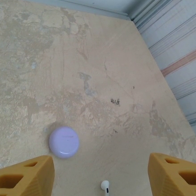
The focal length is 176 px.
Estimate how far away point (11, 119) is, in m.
0.25
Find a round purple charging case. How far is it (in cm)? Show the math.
Pixel: (64, 142)
Edges: (64, 126), (64, 158)
Apparent span = 158 - 126 = 32 px
Actual span ≈ 4.8 cm
Depth = focal length · actual span / apparent span = 176 · 4.8 / 32 = 26.4 cm
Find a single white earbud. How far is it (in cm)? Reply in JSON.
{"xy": [105, 190], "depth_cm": 28.9}
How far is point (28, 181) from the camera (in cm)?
6.3
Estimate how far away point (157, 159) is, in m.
0.08
